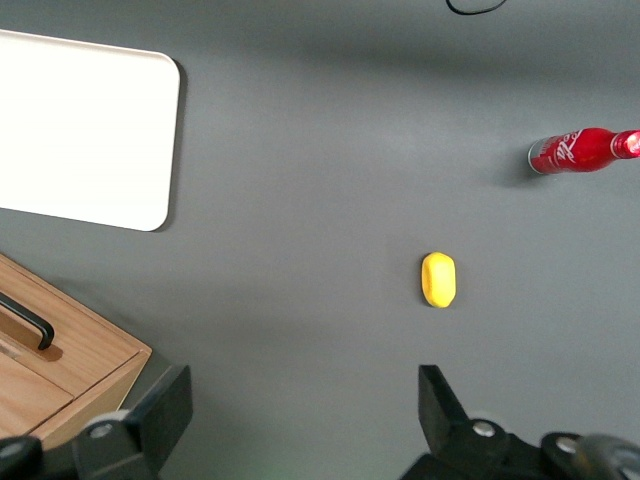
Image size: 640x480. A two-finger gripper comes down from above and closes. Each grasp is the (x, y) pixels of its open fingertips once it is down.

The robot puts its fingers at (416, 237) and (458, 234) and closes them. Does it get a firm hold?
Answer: No

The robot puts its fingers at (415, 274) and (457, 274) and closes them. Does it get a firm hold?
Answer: Yes

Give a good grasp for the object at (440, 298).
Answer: [[414, 277], [457, 277]]

